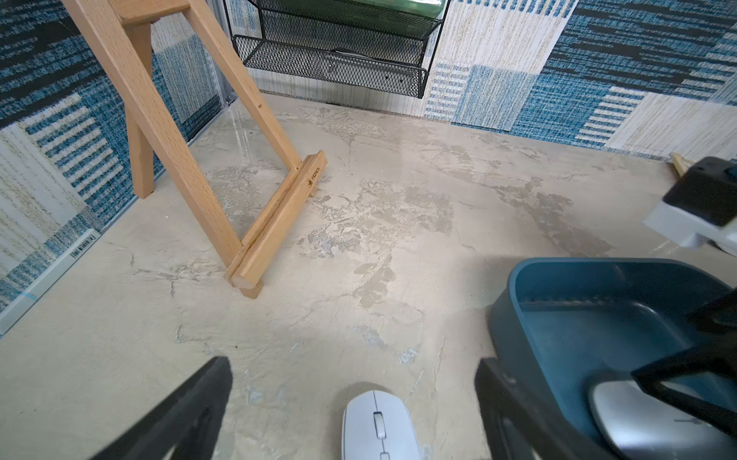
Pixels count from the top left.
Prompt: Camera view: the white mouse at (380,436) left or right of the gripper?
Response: Right

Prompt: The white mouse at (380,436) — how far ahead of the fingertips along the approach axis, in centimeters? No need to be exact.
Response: 4cm

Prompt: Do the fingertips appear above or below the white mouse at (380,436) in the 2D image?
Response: Above

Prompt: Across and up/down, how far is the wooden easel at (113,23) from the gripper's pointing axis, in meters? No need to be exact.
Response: Left 0.15m, up 0.12m

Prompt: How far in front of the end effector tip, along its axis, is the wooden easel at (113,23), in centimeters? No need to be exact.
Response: 13cm

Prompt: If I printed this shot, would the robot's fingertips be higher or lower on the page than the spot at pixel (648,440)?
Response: Higher

